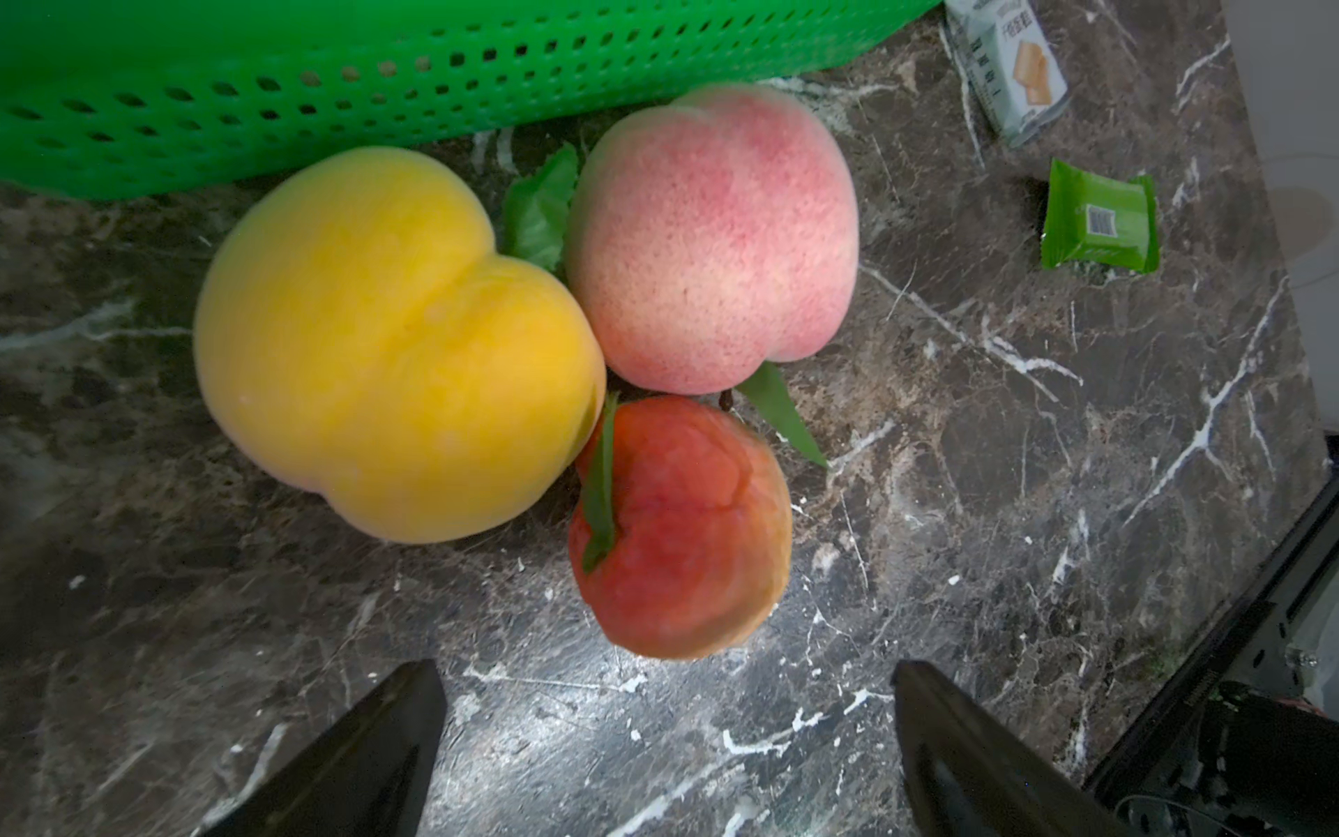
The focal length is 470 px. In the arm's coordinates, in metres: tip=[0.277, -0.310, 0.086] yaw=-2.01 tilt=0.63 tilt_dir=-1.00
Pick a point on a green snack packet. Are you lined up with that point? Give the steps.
Green snack packet: at (1099, 210)
Spot straight below the gripper: (634, 643)
Gap right in the picture ~ 0.271 m
Gap up in the picture ~ 0.162 m
Picture right, in the arm's axes = (cos(yaw), sin(yaw)) = (cos(-2.01), sin(-2.01)) = (-0.425, -0.905)
Picture up, in the arm's axes = (-sin(yaw), cos(yaw)) = (0.905, -0.425)
Move = gap right * picture right + gap up * picture up = 0.271 * (-0.425, -0.905) + 0.162 * (0.905, -0.425) = (0.031, -0.314) m
Target = tip + move = (0.277, -0.310) + (0.031, -0.314) = (0.308, -0.624) m
Length of the move = sqrt(0.031**2 + (-0.314)**2) = 0.316 m
Lined up (within 0.02 m)? 0.316 >= 0.02, so no
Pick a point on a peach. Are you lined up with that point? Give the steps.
Peach: at (713, 234)
Spot straight below the gripper: (634, 643)
Gap right in the picture ~ 0.012 m
Gap up in the picture ~ 0.090 m
Picture right, in the arm's axes = (cos(yaw), sin(yaw)) = (cos(-2.01), sin(-2.01)) = (-0.425, -0.905)
Picture up, in the arm's axes = (-sin(yaw), cos(yaw)) = (0.905, -0.425)
Move = gap right * picture right + gap up * picture up = 0.012 * (-0.425, -0.905) + 0.090 * (0.905, -0.425) = (0.076, -0.049) m
Target = tip + move = (0.277, -0.310) + (0.076, -0.049) = (0.353, -0.359) m
Length of the move = sqrt(0.076**2 + (-0.049)**2) = 0.090 m
Lined up (within 0.02 m)? 0.090 >= 0.02, so no
